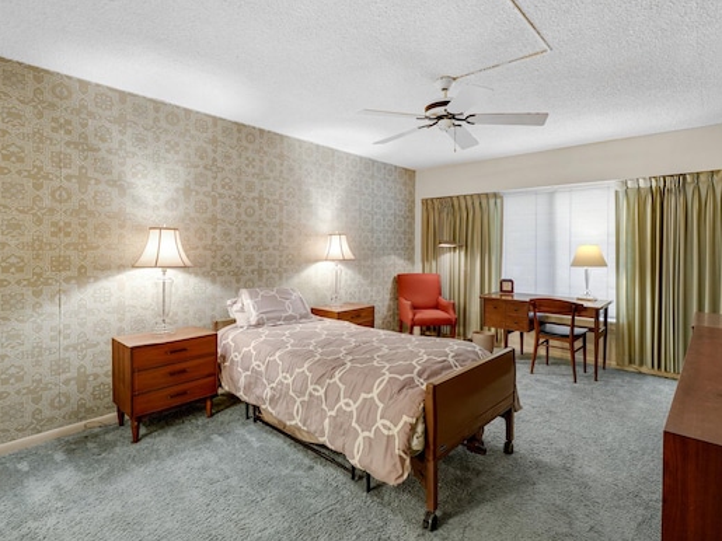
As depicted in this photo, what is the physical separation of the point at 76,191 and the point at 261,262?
1664 mm

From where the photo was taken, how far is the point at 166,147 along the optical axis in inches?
139

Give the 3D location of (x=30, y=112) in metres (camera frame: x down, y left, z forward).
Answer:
(-1.09, 2.28, 2.87)

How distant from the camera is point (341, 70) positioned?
2.81 metres

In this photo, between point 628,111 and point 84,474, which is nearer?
point 84,474

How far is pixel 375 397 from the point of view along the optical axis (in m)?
2.20

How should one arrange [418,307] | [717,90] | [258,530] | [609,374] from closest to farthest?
[258,530] → [717,90] → [609,374] → [418,307]

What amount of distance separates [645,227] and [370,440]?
384 centimetres

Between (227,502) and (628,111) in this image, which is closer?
(227,502)

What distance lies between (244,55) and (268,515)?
273 centimetres

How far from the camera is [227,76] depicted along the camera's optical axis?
2.95 metres

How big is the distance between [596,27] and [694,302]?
312 centimetres

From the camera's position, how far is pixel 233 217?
3.98 meters

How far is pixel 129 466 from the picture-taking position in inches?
103

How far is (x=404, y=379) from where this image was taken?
2.21 meters

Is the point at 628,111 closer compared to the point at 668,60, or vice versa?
the point at 668,60

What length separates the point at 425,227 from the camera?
6.04m

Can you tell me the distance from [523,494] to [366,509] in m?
0.88

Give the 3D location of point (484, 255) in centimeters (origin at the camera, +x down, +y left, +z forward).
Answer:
(-20, -170, 544)

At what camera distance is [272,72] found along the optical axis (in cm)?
286

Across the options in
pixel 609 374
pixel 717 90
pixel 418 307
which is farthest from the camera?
pixel 418 307

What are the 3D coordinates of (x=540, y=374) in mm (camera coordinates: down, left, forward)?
(1119, -1933, 4249)

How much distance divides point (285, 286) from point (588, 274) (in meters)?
3.55
